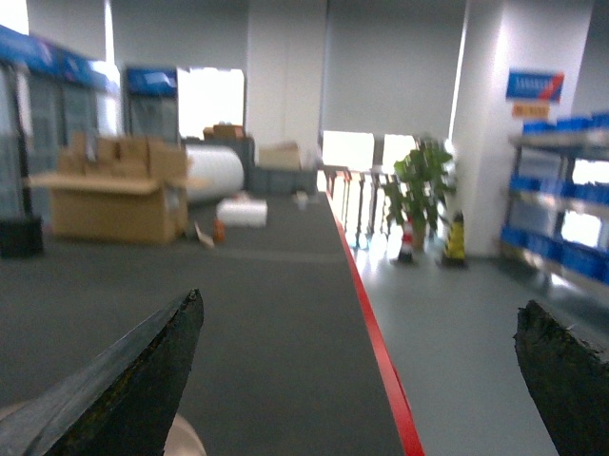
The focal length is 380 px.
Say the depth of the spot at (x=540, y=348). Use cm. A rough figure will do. The depth is 9 centimeters.
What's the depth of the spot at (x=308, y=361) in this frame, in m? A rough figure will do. About 0.76 meters.
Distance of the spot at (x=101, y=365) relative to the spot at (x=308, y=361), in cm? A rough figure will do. 73 centimeters
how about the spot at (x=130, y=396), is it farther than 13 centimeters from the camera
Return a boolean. false
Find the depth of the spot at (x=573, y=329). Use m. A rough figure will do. Roughly 0.08 meters from the viewpoint.
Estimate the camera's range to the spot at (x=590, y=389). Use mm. The spot at (x=590, y=389) sits about 75 millimeters away.
